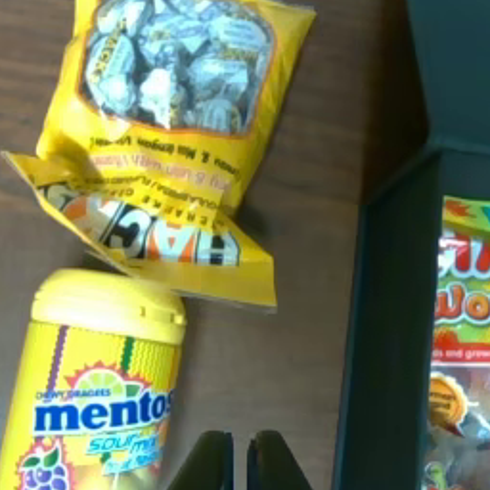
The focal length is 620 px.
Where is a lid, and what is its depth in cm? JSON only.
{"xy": [102, 301], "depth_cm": 21.1}
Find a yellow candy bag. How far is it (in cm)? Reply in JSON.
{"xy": [182, 50], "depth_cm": 25.6}
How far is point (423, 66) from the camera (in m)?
0.23
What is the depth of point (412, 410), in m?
0.20
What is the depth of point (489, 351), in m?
0.25
